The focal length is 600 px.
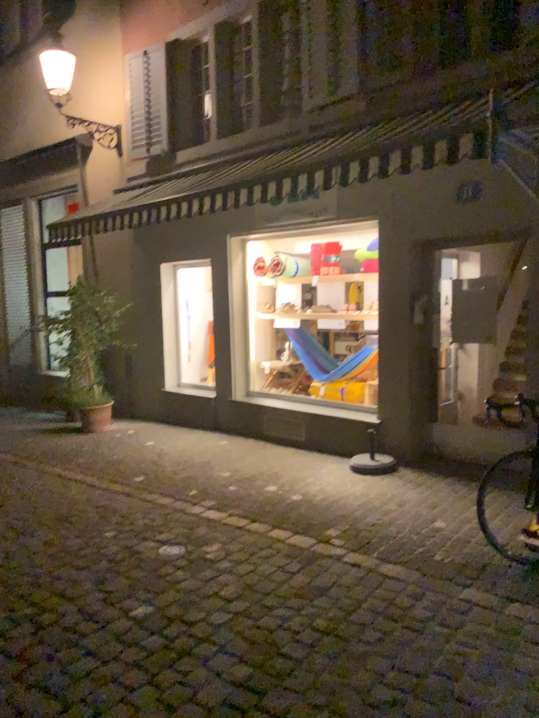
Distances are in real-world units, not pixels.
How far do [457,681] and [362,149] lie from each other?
3.53 meters

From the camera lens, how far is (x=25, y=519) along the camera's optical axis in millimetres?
4625

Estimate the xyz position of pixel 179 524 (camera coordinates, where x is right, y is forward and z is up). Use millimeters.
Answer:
(-665, 4477, -1302)

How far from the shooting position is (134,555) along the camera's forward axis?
394cm

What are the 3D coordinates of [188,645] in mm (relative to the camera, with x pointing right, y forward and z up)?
(-387, 2877, -1419)

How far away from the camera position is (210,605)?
325cm

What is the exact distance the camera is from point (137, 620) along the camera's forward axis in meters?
3.12

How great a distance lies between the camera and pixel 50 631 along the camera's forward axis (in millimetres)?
3025

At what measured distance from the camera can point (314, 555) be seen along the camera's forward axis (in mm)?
3848

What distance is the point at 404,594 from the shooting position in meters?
3.32

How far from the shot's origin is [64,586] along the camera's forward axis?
3.52m

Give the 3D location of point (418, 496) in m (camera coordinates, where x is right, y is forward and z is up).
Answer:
(1.20, 4.77, -1.16)

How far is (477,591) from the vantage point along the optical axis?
3320 mm

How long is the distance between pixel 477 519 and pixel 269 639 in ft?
4.93
